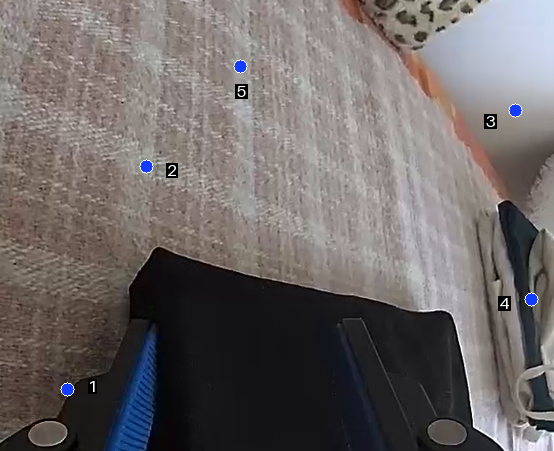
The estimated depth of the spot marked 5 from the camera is 0.207 metres.
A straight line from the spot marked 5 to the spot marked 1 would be 0.145 metres long.
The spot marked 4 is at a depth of 0.477 metres.
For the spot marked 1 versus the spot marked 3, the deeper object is the spot marked 3.
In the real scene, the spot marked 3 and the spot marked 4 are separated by 0.392 metres, point to point.
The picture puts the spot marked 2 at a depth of 0.151 metres.
